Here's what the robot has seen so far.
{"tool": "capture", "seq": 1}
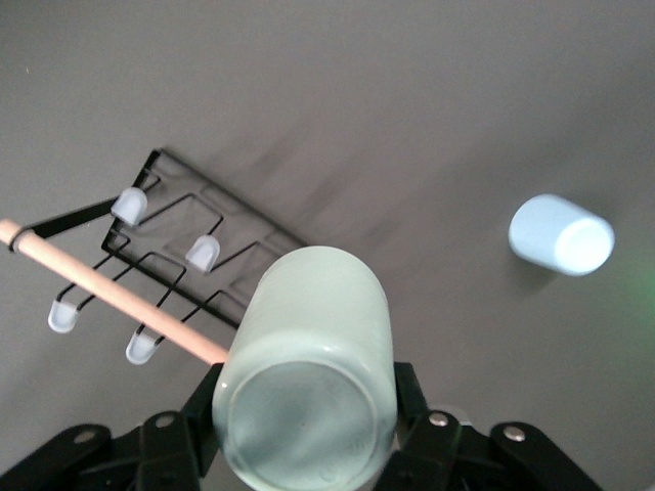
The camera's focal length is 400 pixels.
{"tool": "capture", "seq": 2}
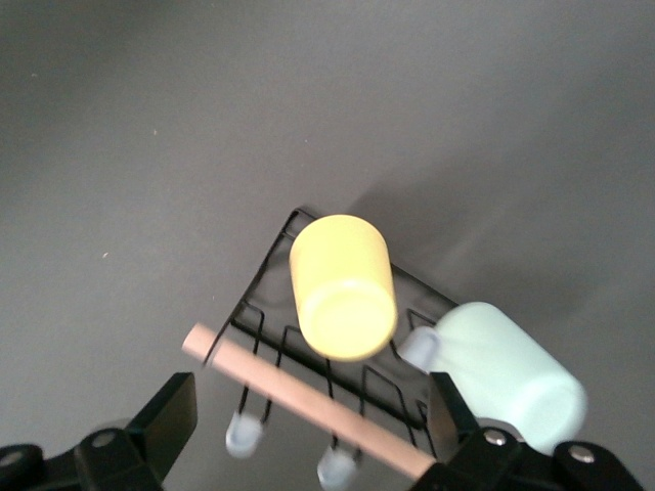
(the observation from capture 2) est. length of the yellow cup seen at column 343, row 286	0.095 m.
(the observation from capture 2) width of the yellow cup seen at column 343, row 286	0.060 m.
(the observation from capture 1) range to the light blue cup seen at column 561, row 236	0.378 m.
